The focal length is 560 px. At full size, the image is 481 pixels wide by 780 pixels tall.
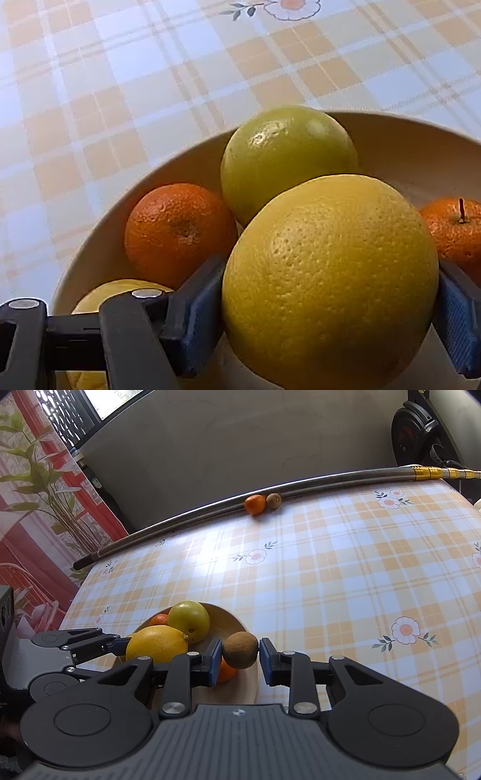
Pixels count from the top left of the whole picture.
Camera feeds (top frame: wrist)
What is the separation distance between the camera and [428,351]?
0.181 metres

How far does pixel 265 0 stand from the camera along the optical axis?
0.292 m

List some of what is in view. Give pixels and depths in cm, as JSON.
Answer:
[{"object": "yellow-green citrus", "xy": [290, 158], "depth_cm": 17.4}, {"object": "checked tablecloth", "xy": [39, 80], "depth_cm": 26.7}, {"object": "large yellow lemon", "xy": [332, 289], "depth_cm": 10.8}]

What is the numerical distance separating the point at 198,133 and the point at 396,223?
0.141 meters

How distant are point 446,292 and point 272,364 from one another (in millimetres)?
41

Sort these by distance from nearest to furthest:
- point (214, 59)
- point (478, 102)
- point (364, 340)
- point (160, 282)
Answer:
point (364, 340), point (160, 282), point (478, 102), point (214, 59)

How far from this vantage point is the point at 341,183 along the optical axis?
0.405 ft

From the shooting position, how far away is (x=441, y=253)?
171 millimetres

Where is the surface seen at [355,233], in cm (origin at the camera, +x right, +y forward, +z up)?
(2.3, 11.2, -0.8)

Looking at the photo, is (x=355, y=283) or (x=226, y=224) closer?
(x=355, y=283)

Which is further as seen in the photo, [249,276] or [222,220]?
[222,220]

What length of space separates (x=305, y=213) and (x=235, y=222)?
0.237ft

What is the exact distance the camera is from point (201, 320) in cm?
11.1

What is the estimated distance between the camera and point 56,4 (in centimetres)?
30.0

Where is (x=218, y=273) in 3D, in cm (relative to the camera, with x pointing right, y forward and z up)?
(-0.5, 13.0, -1.8)

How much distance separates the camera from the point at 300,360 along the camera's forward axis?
110 mm

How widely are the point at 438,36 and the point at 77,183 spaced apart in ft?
0.631

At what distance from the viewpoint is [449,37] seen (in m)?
0.270
